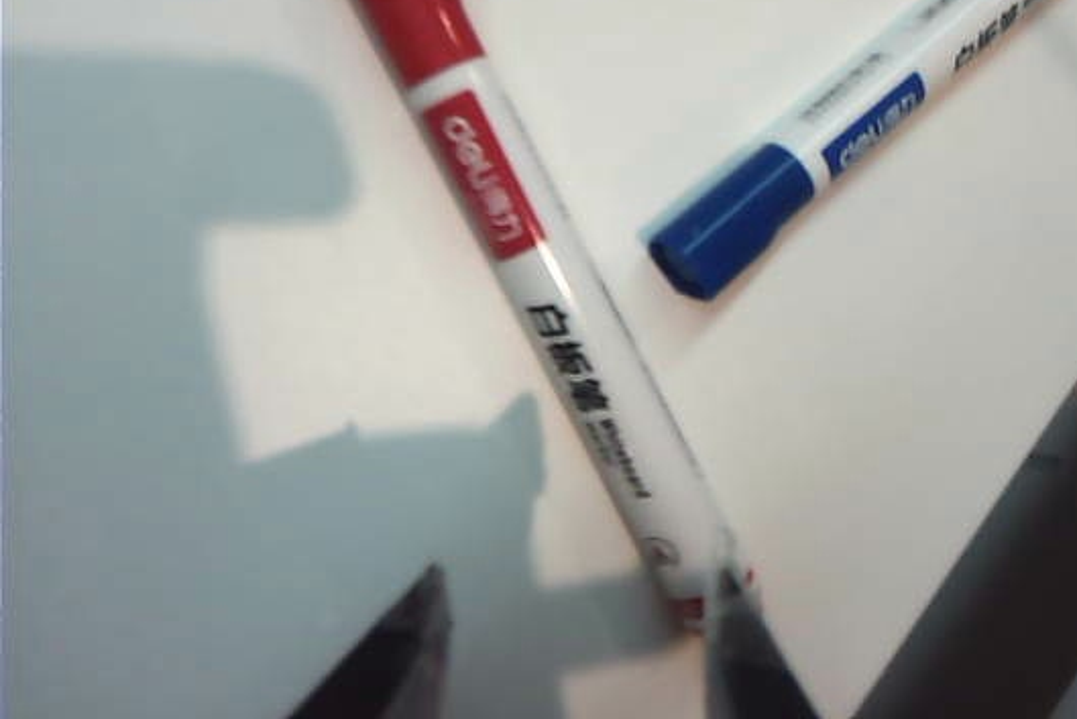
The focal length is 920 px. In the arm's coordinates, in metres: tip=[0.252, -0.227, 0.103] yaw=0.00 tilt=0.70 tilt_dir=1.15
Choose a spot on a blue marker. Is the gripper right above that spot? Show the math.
Blue marker: at (703, 249)
Spot straight below the gripper: (480, 493)
Offset right in the image ≈ 0.036 m
Offset up in the image ≈ 0.044 m
Image right, in the arm's axes = (cos(yaw), sin(yaw)) = (cos(0.00), sin(0.00)) = (1.000, 0.000)
Image up, in the arm's axes = (-sin(yaw), cos(yaw)) = (0.000, 1.000)
Move = offset right × image right + offset up × image up = 0.036 × (1.000, 0.000) + 0.044 × (0.000, 1.000) = (0.036, 0.044) m
New position = tip + move = (0.252, -0.227) + (0.036, 0.044) = (0.288, -0.183) m
Distance to move = √(0.036² + 0.044²) = 0.057 m
Lined up (within 0.02 m)? 0.057 ≥ 0.02, so no
